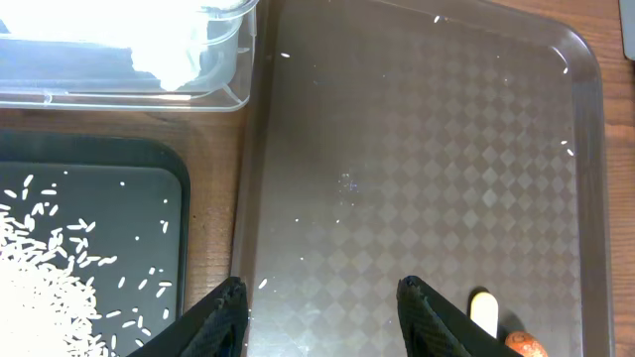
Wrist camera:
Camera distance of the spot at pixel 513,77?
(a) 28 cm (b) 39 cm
a
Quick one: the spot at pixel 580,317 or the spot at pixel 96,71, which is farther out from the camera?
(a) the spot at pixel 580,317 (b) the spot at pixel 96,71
a
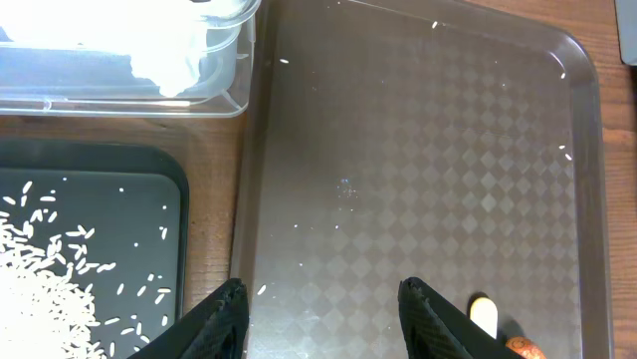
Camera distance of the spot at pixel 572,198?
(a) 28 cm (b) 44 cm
a
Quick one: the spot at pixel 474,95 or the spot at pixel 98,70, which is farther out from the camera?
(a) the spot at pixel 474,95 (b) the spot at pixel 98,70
a
